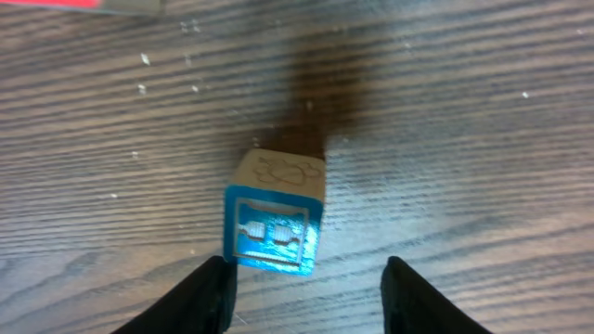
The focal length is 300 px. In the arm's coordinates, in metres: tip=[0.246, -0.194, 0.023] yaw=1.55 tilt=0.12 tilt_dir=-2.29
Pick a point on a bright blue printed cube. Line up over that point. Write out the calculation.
Bright blue printed cube: at (274, 223)
Where the gripper would land: (295, 274)
Offset right in the picture ≈ -0.005 m
Offset up in the picture ≈ 0.019 m
Picture right, in the arm's axes = (cos(yaw), sin(yaw)) = (cos(1.55), sin(1.55)) = (0.021, 1.000)
Picture up, in the arm's axes = (-sin(yaw), cos(yaw)) = (-1.000, 0.021)
Move = offset right · picture right + offset up · picture up = -0.005 · (0.021, 1.000) + 0.019 · (-1.000, 0.021) = (-0.019, -0.005) m
Target = tip + move = (0.246, -0.194) + (-0.019, -0.005) = (0.227, -0.199) m
Distance to move = √((-0.019)² + (-0.005)²) = 0.01965 m
Lined up to begin with (within 0.02 m)? 0.01965 < 0.02, so yes
